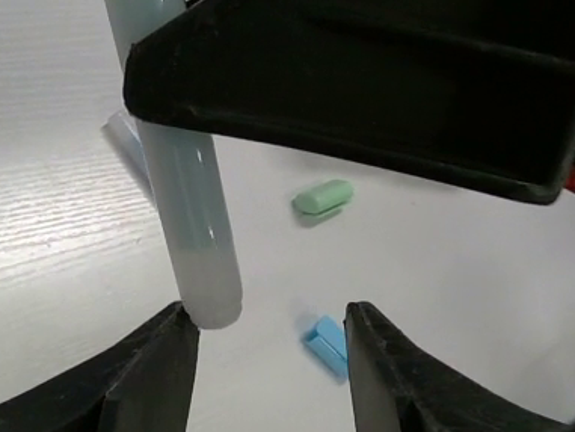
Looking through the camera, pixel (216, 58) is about 10 cm away.
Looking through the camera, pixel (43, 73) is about 35 cm away.
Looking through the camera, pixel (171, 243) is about 12 cm away.
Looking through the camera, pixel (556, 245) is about 60 cm away.
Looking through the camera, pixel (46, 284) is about 30 cm away.
